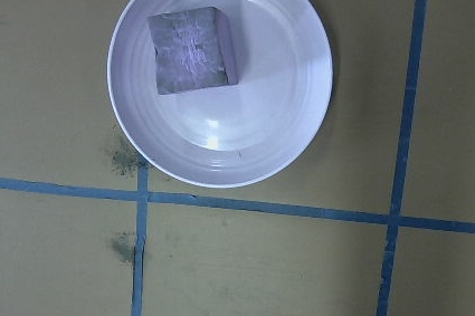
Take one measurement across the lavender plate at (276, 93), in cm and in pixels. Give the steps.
True size ≈ 19.9 cm
Edges: (107, 72), (333, 72)
Size in the image = 333 − 107 = 226 px
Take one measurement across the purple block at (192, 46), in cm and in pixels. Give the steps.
True size ≈ 6.3 cm
Edges: (187, 9), (198, 88)
Size in the image = √((198 − 187)² + (88 − 9)²) = 80 px
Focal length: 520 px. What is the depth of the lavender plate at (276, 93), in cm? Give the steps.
Distance = focal length × true size / size in the image = 520 × 19.9 / 226 = 45.8 cm
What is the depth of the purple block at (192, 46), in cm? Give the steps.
Distance = focal length × true size / size in the image = 520 × 6.3 / 80 = 41.0 cm
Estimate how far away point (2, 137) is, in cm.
50.6
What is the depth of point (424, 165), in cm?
47.1
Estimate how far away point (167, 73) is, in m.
0.418
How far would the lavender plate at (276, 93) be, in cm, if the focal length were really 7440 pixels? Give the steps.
Distance = focal length × true size / size in the image = 7440 × 19.9 / 226 = 655.1 cm
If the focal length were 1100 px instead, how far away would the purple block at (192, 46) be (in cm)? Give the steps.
Distance = focal length × true size / size in the image = 1100 × 6.3 / 80 = 86.6 cm
